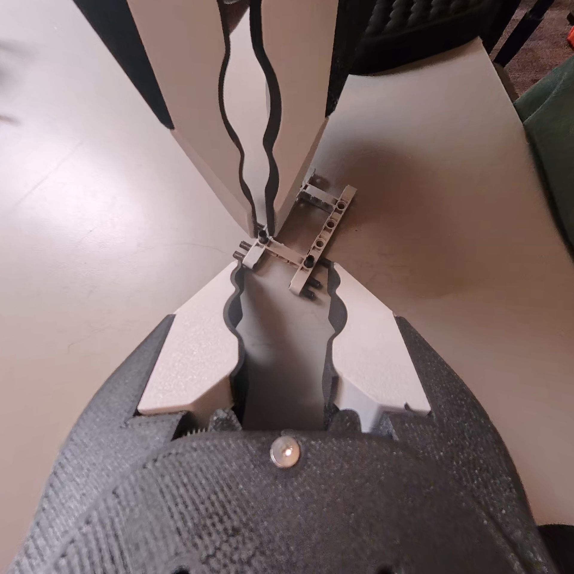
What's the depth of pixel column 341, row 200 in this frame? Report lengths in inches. approximately 6.5 in
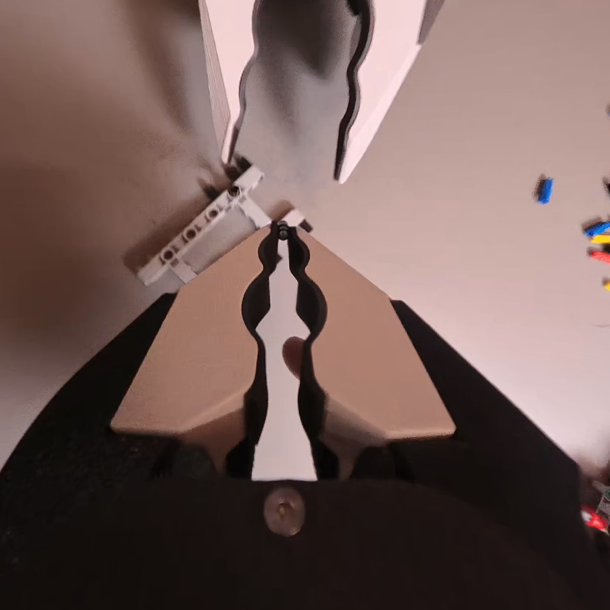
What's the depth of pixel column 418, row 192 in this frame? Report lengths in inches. approximately 8.2 in
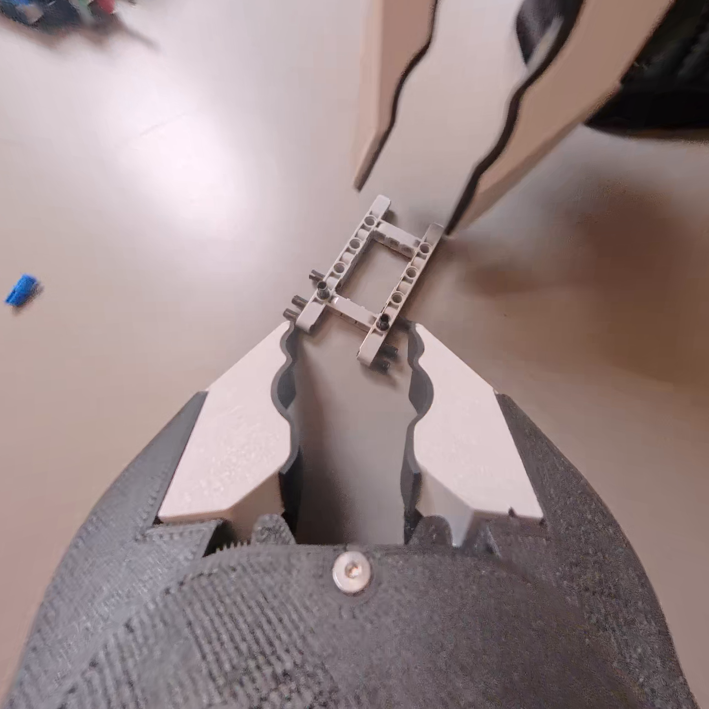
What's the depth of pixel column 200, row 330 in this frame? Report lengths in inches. approximately 6.0 in
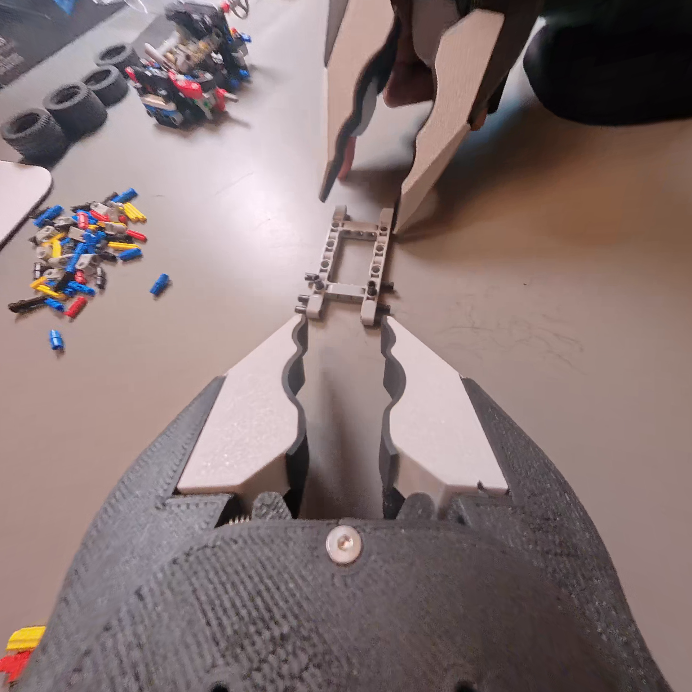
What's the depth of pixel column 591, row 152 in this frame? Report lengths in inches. approximately 8.0 in
